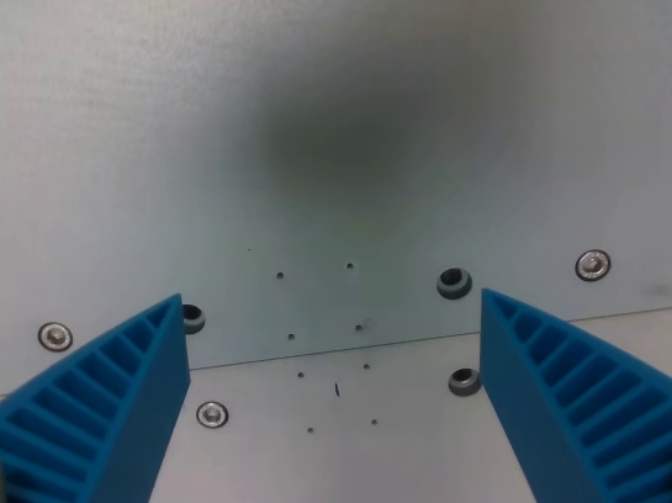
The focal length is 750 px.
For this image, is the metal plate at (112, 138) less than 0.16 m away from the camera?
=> no
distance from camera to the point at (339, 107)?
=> 0.353 m
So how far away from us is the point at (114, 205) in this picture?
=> 0.368 m
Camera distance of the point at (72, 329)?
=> 0.395 m
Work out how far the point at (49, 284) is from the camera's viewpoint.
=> 0.384 m
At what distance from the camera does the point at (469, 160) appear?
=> 0.365 m
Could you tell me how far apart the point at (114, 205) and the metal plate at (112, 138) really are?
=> 0.033 m
